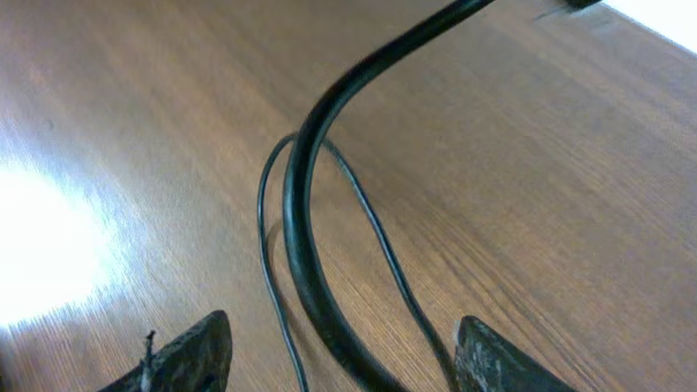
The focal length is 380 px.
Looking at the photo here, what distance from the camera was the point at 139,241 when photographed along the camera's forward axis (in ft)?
1.055

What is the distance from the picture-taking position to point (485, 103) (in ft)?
1.307

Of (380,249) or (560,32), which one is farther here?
(560,32)

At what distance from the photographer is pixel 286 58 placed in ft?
1.405

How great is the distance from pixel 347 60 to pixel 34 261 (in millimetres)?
357

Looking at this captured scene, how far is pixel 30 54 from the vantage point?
428mm

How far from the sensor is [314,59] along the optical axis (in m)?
0.428

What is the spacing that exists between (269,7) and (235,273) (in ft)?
1.128

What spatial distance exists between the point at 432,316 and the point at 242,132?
249mm

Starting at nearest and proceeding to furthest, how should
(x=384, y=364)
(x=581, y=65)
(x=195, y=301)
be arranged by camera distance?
(x=384, y=364) → (x=195, y=301) → (x=581, y=65)

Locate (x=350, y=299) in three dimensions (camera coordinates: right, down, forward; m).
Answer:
(0.001, 0.083, 0.300)

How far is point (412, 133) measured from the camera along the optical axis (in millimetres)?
379

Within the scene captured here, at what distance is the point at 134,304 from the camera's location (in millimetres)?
296

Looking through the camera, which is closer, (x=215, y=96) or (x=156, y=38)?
(x=215, y=96)

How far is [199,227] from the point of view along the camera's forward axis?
0.328 metres

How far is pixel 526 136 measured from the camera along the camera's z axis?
378 mm

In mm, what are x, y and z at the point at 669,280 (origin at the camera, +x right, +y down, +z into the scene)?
(267, 70, 309)

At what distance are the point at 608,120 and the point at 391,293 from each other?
0.298 meters

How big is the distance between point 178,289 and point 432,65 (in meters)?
0.347

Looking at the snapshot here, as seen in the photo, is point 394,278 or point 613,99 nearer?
point 394,278

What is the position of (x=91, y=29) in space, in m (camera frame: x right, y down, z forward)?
(-0.312, -0.203, 0.449)

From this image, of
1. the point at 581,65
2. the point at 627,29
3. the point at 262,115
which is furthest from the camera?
the point at 627,29

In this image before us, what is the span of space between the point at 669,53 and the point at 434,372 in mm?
462
